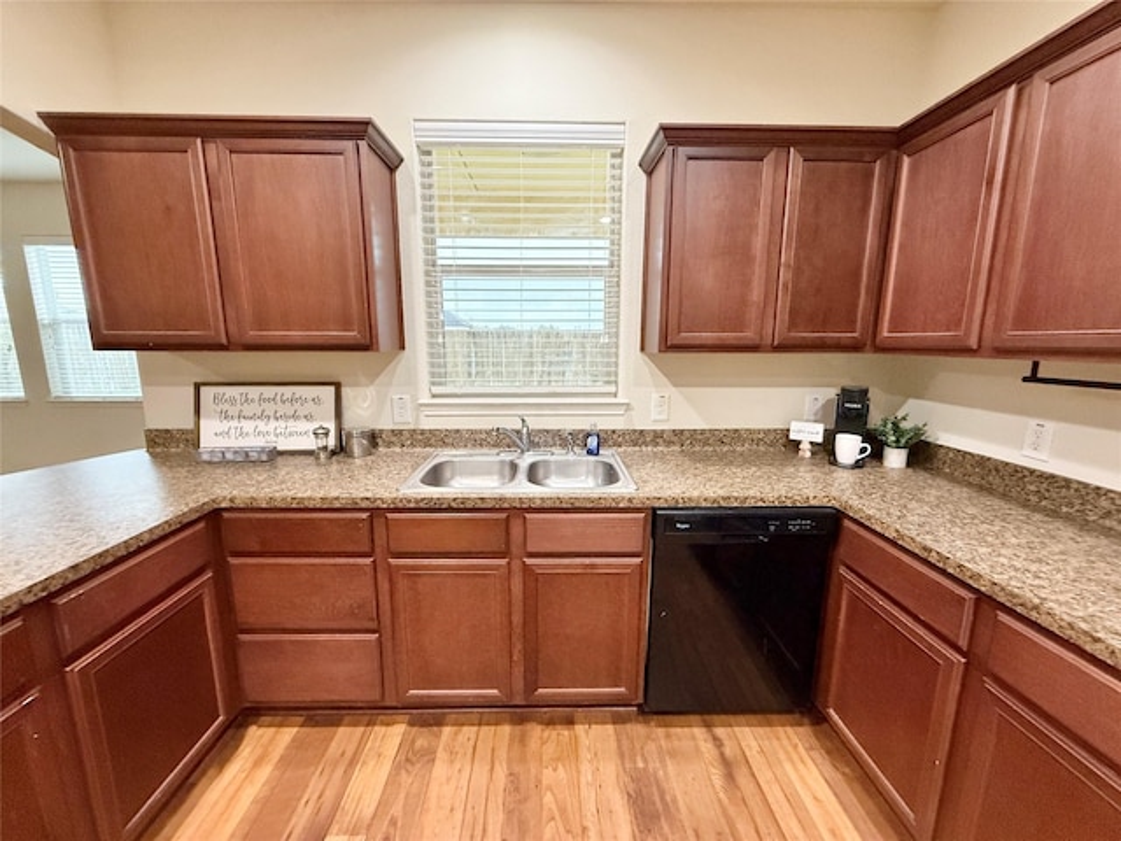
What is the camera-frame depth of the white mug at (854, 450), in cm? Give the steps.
Opposite edges: (833, 450), (871, 450)
Real size parallel to the image plane ~ 15.8 cm
Apparent size = 871 - 833 = 38 px
Focal length ~ 470 px
Depth = focal length * real size / apparent size = 470 * 15.8 / 38 = 195.4 cm
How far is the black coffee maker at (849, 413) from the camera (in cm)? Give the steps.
Opposite edges: (852, 385), (852, 433)
Real size parallel to the image plane ~ 20.4 cm
Apparent size = 433 - 385 = 48 px
Depth = focal length * real size / apparent size = 470 * 20.4 / 48 = 199.8 cm
